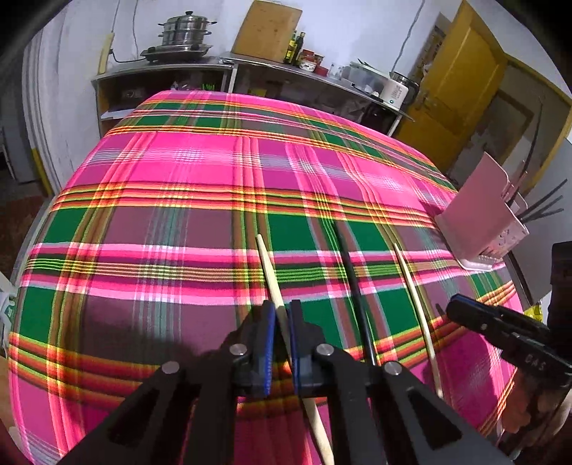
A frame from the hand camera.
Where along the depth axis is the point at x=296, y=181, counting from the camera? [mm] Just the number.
214
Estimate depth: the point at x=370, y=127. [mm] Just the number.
1393
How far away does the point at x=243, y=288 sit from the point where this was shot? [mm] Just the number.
134
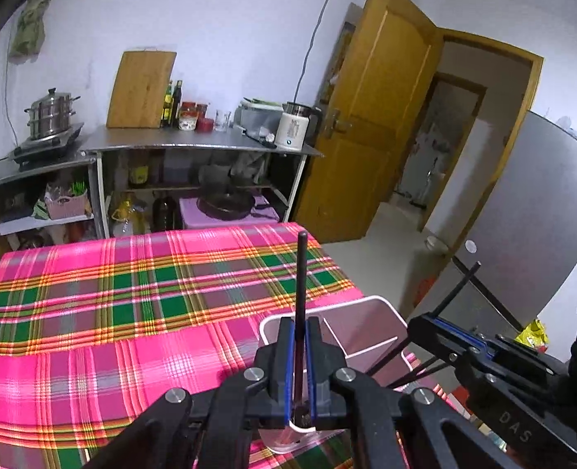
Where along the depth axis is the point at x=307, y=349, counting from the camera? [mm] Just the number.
90
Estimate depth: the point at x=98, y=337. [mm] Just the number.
254
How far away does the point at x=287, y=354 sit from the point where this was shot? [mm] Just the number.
87
